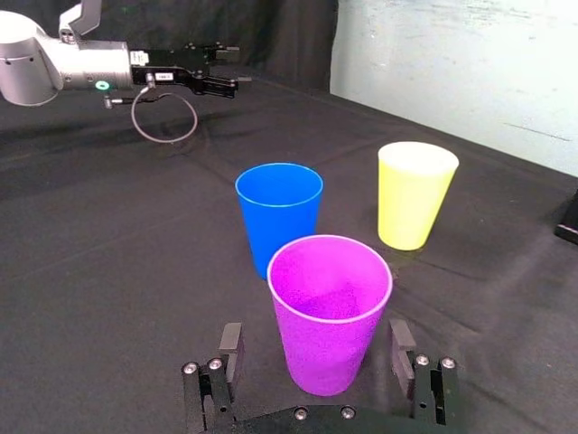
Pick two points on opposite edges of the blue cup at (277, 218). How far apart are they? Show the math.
Real span ≈ 5.6 cm
Opposite edges: (245, 226), (319, 208)
Apparent span = √((319 − 245)² + (226 − 208)²) = 76 px
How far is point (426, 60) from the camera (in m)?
0.816
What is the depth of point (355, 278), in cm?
21.5
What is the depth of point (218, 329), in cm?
25.2
